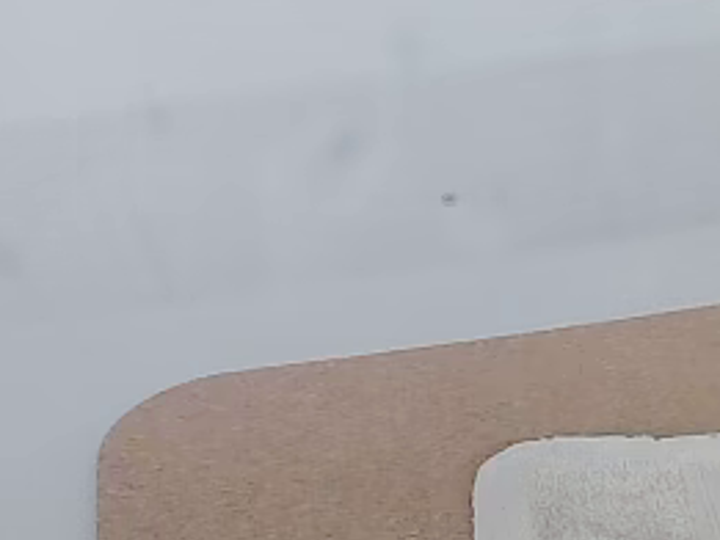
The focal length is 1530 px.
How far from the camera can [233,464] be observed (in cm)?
42.6

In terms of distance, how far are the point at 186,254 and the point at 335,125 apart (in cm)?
10.7

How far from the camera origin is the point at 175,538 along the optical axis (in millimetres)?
401

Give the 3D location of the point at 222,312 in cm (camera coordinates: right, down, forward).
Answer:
(-4.4, 1.4, 48.7)

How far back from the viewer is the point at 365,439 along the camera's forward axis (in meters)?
0.43

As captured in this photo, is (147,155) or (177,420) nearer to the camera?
(177,420)

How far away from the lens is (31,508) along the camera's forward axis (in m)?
0.42

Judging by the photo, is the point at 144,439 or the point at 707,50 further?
the point at 707,50

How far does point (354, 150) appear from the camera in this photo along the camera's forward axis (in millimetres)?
778

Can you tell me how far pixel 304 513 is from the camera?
0.41 m

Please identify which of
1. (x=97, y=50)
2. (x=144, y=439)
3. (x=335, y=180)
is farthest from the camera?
(x=335, y=180)

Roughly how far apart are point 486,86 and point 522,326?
316 mm

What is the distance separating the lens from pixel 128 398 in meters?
0.46

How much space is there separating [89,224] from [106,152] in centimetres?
4.3

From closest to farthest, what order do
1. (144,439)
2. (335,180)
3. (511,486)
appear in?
1. (511,486)
2. (144,439)
3. (335,180)

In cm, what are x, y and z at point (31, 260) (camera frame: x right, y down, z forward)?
(-17.2, -0.5, 79.0)

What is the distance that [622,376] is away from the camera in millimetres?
445

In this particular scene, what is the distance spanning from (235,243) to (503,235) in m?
0.14

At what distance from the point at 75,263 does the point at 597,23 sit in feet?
0.98

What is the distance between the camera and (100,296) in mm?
808

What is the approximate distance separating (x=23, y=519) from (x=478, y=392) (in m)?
0.14

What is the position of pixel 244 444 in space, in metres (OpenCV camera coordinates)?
(-0.033, 0.050, 0.432)
